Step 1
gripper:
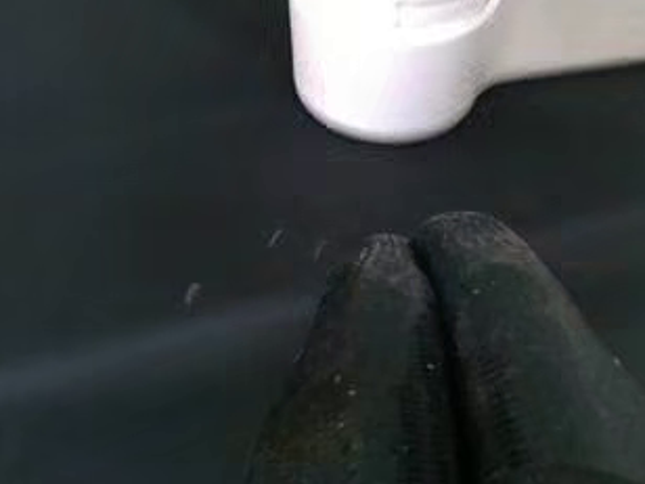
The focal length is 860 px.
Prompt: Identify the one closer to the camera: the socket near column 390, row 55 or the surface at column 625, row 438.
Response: The surface at column 625, row 438 is in front.

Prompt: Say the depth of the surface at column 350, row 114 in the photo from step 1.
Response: Its depth is about 24.4cm.

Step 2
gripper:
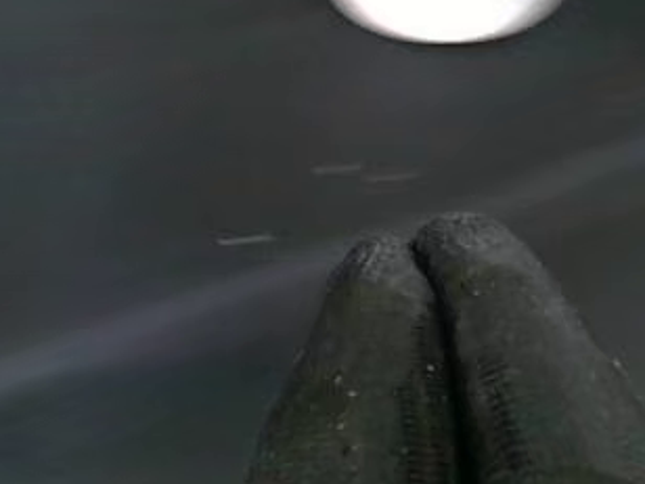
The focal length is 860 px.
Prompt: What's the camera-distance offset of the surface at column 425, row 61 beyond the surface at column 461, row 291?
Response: Roughly 12.5cm.

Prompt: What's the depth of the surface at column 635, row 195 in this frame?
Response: The surface at column 635, row 195 sits about 19.5cm away.

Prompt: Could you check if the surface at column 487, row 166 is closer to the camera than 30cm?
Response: yes

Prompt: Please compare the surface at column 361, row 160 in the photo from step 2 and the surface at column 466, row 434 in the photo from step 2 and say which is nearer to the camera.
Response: The surface at column 466, row 434 in the photo from step 2 is closer.

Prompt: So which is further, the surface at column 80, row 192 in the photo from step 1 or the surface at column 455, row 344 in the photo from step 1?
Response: That would be the surface at column 80, row 192 in the photo from step 1.

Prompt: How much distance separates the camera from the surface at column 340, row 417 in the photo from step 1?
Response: It's 6.6cm away.

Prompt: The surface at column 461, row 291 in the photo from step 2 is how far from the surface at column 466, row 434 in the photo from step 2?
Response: About 1.4cm.

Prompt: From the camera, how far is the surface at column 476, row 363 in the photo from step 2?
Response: Depth: 7.1cm.

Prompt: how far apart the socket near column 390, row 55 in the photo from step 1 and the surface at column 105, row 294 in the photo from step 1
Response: That's roughly 9.5cm.

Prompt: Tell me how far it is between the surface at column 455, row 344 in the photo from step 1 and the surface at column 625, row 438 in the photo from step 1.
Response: Best guess: 1.8cm.

